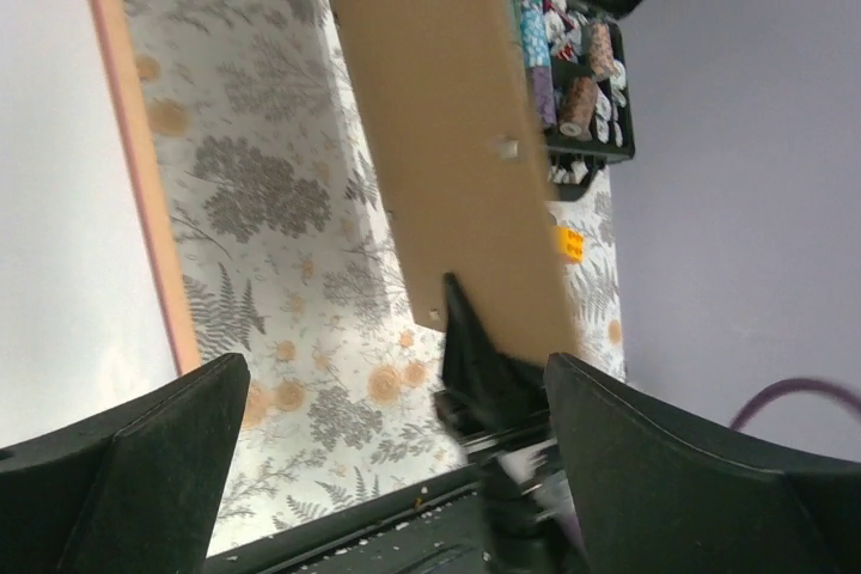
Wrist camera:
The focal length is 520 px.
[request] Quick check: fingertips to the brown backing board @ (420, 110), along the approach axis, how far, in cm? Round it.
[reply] Looks like 21 cm.
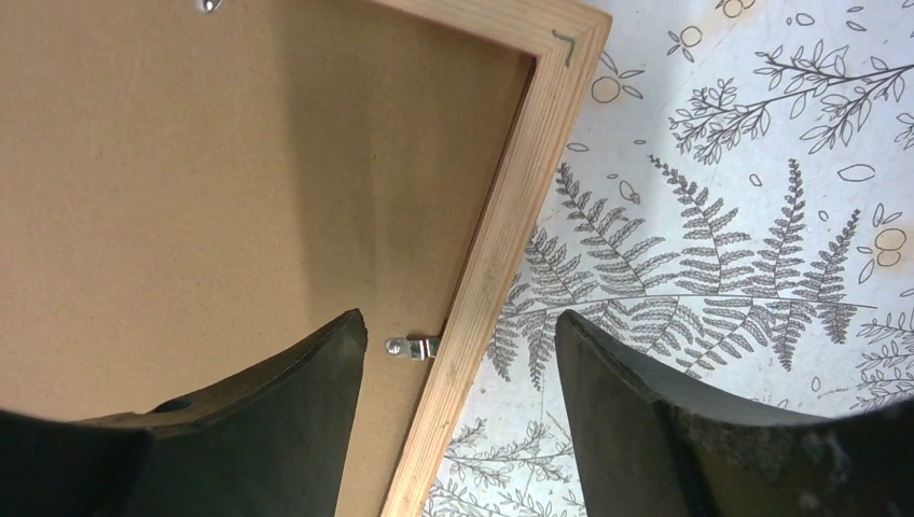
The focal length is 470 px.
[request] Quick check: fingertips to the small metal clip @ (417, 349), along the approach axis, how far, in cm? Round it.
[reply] Looks like 1 cm.
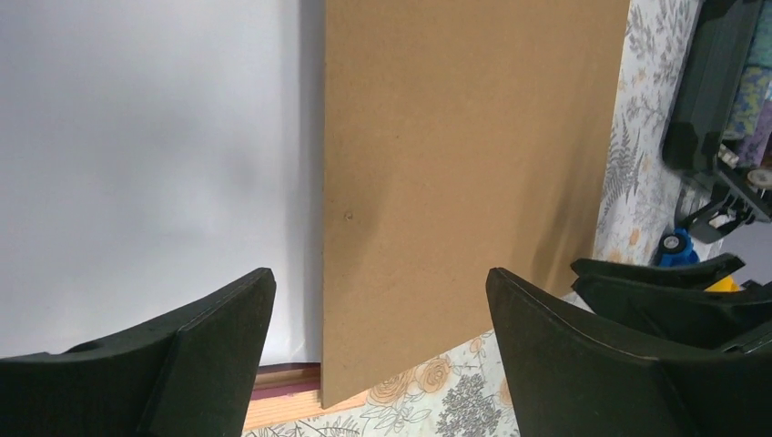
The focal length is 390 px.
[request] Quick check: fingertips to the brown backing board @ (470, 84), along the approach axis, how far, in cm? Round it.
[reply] Looks like 12 cm.
